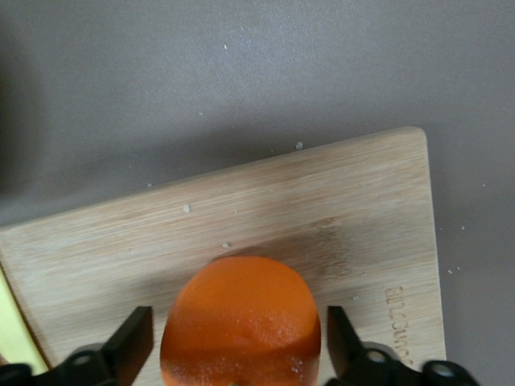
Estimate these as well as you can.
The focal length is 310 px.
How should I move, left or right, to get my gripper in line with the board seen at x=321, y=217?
right

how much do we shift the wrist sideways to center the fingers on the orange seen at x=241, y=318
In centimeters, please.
right 0.3

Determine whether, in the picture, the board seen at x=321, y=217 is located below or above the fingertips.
above

